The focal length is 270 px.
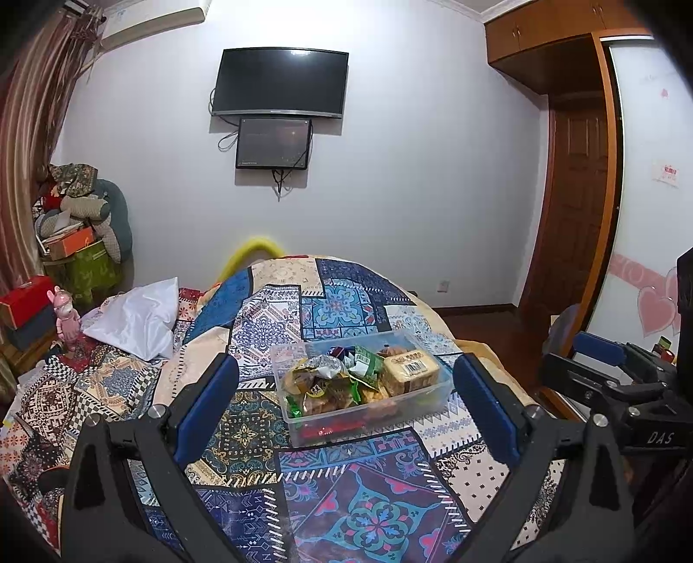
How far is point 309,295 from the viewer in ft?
2.280

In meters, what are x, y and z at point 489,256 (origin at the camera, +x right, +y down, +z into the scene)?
(1.117, -0.183, 1.881)

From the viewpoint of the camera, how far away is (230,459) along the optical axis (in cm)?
27.2

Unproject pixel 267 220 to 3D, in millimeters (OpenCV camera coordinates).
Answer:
(-457, -341, 1463)

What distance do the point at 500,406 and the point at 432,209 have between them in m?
1.721

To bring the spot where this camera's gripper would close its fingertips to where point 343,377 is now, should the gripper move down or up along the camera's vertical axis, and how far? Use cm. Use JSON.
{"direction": "down", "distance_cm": 8.5}

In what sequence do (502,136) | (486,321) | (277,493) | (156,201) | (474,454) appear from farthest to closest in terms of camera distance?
1. (486,321)
2. (502,136)
3. (156,201)
4. (474,454)
5. (277,493)

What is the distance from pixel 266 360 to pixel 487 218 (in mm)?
1844

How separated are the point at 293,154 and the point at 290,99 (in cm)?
31.7

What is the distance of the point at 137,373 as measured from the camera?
0.529m

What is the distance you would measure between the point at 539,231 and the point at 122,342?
2.683 m

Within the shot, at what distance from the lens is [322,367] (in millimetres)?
322

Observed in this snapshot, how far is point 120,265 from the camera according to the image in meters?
1.196

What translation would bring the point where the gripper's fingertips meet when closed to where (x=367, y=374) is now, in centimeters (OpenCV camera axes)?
(2.8, 9.9, 22.8)

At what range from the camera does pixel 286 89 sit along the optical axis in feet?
3.699

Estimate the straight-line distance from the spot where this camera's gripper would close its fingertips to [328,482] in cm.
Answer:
25.2

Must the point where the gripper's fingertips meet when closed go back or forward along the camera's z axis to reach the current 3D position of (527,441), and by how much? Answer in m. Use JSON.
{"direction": "back", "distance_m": 0.079}

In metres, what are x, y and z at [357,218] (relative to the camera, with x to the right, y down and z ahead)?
(0.064, -0.370, 1.566)

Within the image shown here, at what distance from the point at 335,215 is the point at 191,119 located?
1067mm

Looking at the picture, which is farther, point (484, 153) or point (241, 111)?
point (484, 153)

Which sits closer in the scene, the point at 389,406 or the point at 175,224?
the point at 389,406

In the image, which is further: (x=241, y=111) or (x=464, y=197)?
(x=464, y=197)

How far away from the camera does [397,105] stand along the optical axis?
1337 mm

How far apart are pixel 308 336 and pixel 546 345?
1.652 metres

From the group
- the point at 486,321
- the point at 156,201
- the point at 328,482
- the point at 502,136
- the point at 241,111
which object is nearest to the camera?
the point at 328,482

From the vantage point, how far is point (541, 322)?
1.734 meters

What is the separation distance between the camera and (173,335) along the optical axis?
29.95 inches
